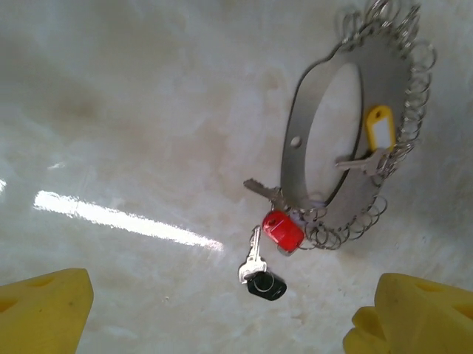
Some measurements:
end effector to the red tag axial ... 123 mm
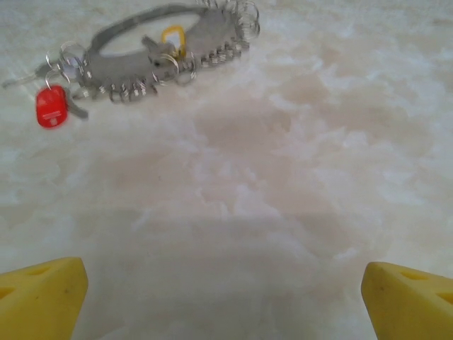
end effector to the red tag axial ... 152 mm
